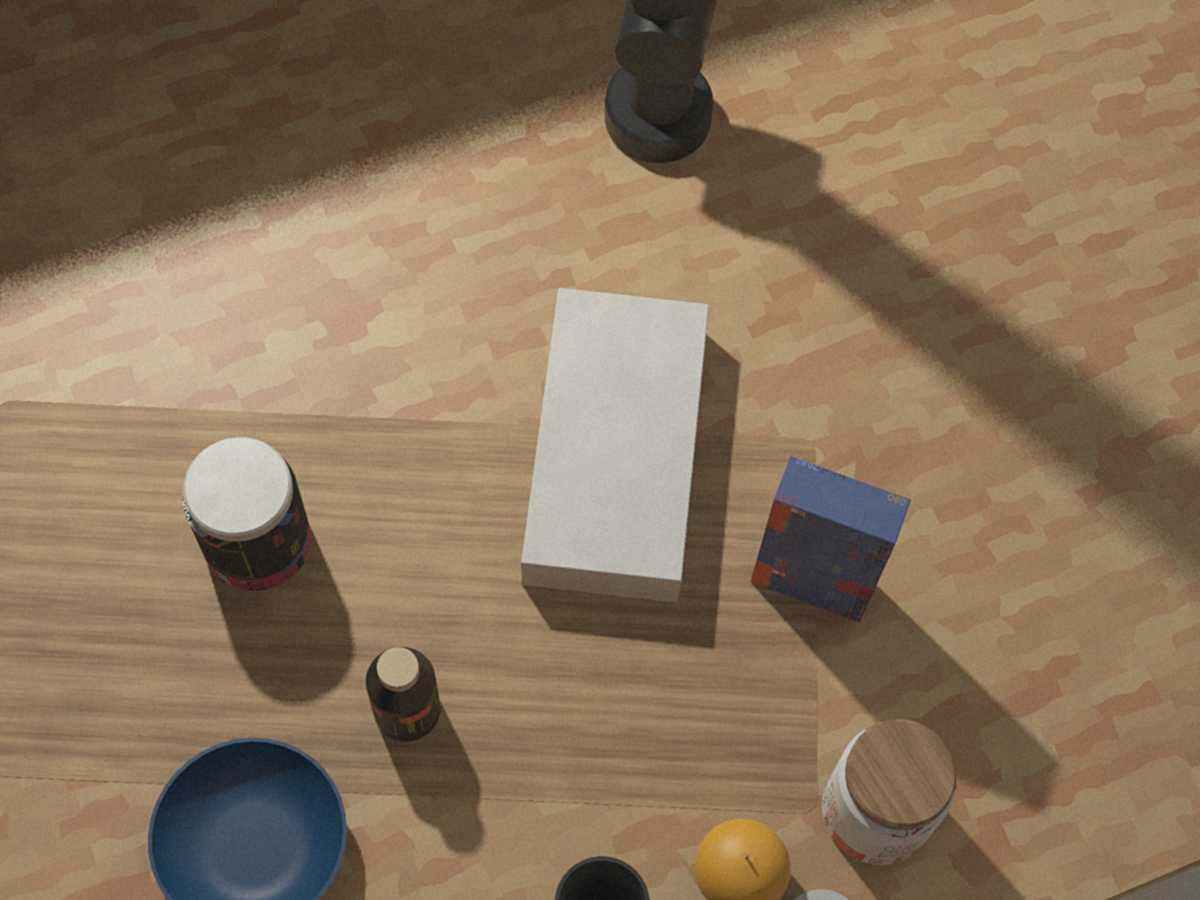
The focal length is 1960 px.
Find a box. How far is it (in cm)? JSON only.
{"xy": [828, 538], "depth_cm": 145.8}
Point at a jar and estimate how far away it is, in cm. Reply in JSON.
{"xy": [889, 791], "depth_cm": 140.6}
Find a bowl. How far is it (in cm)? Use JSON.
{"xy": [247, 825], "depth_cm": 150.0}
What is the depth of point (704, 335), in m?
1.63
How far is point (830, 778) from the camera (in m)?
1.49
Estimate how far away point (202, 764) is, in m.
1.49
